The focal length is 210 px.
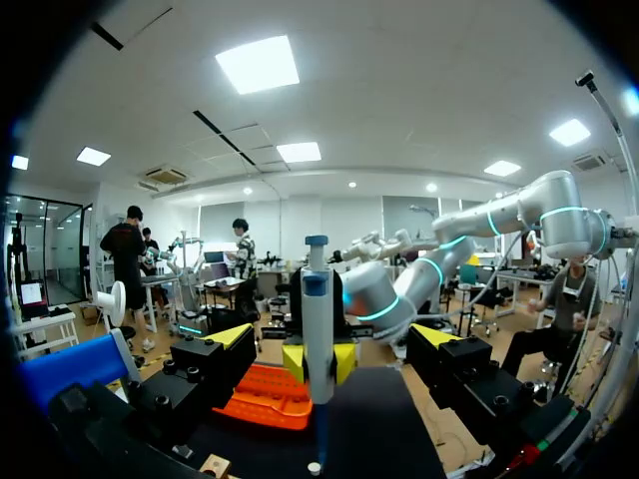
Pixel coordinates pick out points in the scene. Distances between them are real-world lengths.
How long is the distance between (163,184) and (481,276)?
5.936 m

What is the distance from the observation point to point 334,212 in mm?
5212

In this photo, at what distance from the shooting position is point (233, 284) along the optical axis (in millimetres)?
2284

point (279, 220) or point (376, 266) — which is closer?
point (376, 266)

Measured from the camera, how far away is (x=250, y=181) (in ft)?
12.484

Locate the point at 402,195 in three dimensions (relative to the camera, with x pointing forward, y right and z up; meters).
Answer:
(5.105, 1.889, 1.405)

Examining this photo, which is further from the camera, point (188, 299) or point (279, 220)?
point (279, 220)

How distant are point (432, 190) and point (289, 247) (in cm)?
381.3

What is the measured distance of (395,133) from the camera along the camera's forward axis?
2.373m

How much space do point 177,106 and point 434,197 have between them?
18.973 ft

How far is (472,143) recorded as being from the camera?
7.334 feet

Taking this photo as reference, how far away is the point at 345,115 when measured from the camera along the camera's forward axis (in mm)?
2030

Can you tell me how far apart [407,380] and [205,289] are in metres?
2.305

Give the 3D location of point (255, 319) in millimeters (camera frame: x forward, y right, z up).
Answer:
(2270, -863, -817)

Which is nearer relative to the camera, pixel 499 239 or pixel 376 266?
pixel 376 266

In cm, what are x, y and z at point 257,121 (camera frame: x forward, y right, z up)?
(201.9, -83.3, 148.3)

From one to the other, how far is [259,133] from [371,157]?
183.1 centimetres

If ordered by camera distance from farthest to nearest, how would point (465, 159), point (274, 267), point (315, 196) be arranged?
point (315, 196) → point (274, 267) → point (465, 159)

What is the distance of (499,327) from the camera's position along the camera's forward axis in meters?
2.168

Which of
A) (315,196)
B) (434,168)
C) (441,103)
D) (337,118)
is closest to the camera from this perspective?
(441,103)

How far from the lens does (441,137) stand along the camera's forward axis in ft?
7.510

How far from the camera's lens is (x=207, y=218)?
5.501m

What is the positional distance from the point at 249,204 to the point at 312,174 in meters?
2.517
